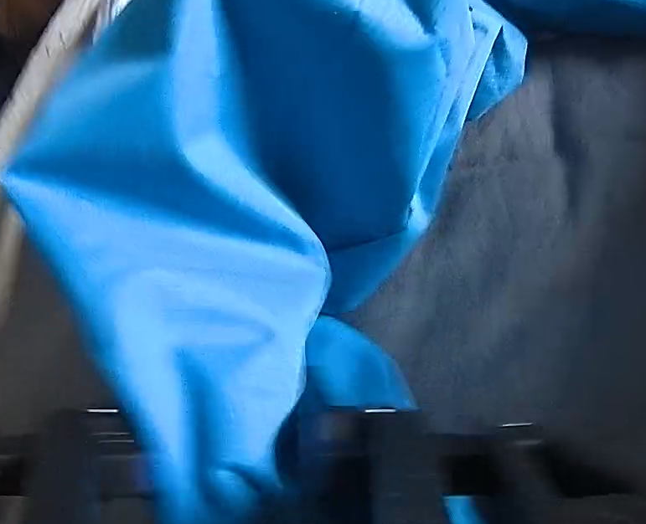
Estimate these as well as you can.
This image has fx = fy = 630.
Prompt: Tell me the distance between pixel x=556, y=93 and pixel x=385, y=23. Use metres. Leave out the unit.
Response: 0.12

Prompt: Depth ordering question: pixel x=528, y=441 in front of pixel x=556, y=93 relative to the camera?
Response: Yes.

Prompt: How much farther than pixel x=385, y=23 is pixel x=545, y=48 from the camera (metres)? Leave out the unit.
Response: 0.10

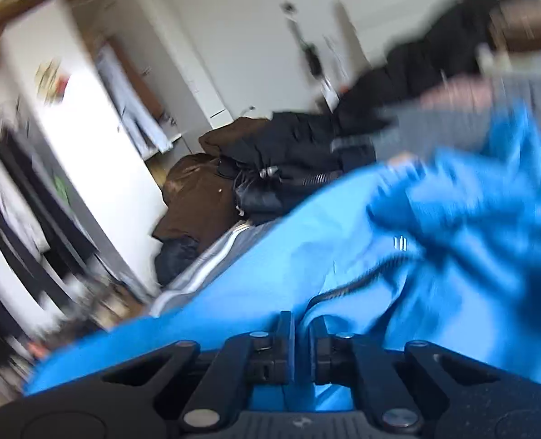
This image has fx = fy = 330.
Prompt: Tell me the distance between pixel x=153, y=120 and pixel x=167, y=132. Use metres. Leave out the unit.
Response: 0.13

